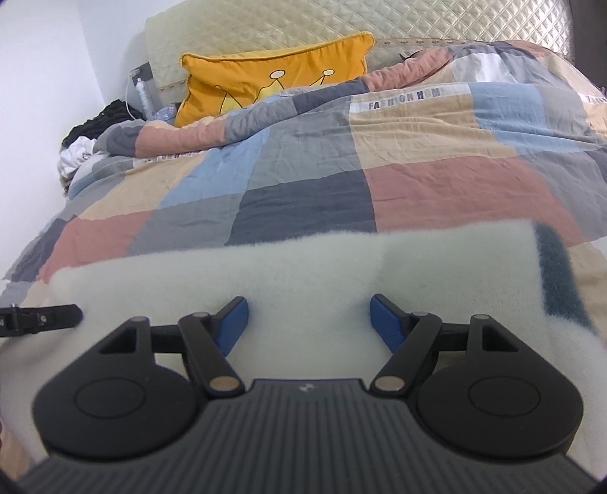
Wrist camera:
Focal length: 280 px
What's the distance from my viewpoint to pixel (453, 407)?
about 1.8 inches
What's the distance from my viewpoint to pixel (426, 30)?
about 27.5 inches
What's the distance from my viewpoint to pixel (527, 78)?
about 17.6 inches
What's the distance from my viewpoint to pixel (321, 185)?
about 13.8 inches
